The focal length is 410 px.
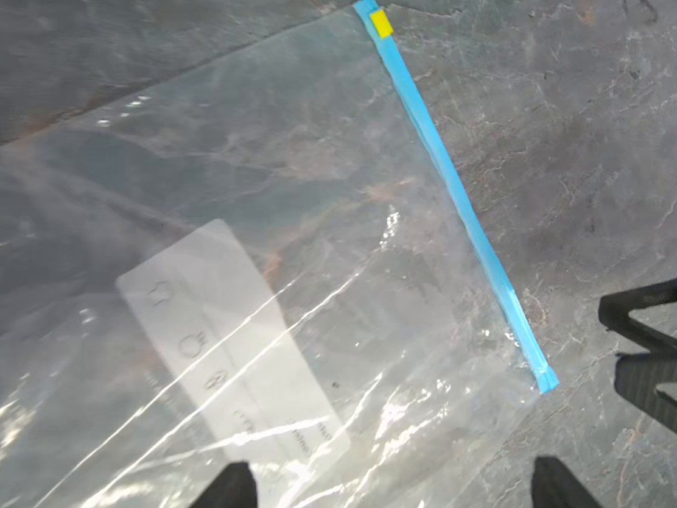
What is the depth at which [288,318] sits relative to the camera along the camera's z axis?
22.0cm

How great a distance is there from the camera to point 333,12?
24.0cm

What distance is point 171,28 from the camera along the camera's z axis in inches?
8.33

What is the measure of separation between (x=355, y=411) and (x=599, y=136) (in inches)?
10.80

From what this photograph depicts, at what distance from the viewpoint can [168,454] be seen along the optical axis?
0.199 meters

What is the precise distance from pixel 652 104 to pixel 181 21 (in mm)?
375

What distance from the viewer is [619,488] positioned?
290 millimetres

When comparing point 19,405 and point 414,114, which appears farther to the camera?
point 414,114

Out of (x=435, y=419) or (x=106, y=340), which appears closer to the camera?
(x=106, y=340)

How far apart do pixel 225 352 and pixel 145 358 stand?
0.034m

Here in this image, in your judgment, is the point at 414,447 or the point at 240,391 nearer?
the point at 240,391

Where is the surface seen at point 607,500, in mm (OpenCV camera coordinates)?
(202, 173, 285)

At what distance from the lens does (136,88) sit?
20.5 centimetres

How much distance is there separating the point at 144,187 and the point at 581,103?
31.0 cm

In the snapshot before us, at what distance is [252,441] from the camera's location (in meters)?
0.210

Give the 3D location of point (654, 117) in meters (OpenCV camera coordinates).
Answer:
(0.281, -0.114, 0.334)

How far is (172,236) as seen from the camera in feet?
0.674

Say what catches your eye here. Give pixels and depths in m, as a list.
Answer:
- yellow slider [380, 24]: 0.248 m
